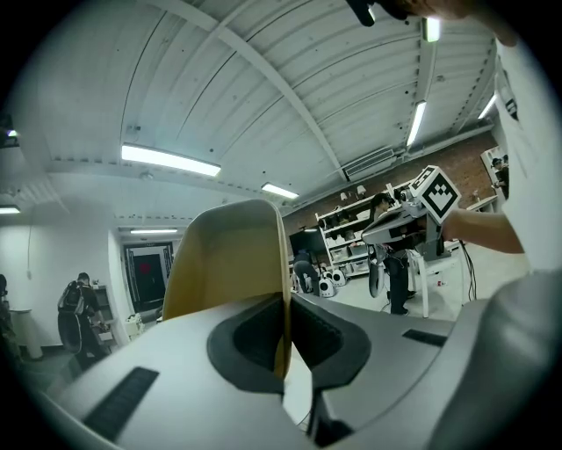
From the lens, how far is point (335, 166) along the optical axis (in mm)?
2867

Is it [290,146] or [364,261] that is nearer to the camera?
[290,146]

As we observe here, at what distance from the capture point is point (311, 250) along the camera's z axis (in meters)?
4.136

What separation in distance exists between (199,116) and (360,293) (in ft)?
12.509

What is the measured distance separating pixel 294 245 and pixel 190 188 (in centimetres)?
348.8

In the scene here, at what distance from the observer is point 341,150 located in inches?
98.80

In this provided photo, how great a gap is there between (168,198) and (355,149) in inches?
171.31

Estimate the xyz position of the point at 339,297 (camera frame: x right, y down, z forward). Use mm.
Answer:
(1188, 1512, 2453)

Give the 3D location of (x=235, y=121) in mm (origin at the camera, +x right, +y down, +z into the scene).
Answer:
(-614, -1363, 1427)

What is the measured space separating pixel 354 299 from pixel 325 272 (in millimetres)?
1266

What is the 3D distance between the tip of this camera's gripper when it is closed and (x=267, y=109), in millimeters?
2016

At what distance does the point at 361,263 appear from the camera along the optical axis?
296.8 cm

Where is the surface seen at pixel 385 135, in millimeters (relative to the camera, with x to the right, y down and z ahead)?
(2265, -1986, 2162)

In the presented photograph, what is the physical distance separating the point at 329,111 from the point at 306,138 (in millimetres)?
601

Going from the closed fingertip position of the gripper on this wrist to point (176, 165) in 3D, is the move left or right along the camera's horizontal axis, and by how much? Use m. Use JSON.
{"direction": "left", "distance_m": 1.281}

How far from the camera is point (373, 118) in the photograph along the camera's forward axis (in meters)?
1.715

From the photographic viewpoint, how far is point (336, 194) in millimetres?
3909

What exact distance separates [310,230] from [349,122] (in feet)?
10.042

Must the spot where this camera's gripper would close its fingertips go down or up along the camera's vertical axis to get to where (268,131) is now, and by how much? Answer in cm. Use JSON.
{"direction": "up", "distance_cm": 146.2}

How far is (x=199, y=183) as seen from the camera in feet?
7.263

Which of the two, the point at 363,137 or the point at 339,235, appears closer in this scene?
the point at 363,137

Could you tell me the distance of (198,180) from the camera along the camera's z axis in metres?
2.210

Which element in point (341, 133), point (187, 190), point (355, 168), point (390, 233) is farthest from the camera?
point (355, 168)

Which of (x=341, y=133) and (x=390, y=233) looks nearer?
(x=390, y=233)

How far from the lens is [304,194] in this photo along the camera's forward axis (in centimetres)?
430.4

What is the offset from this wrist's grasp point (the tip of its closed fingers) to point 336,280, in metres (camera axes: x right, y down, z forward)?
(1.356, 1.345, 2.954)

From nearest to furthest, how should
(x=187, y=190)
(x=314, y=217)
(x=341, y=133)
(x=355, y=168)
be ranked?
(x=341, y=133) → (x=187, y=190) → (x=355, y=168) → (x=314, y=217)
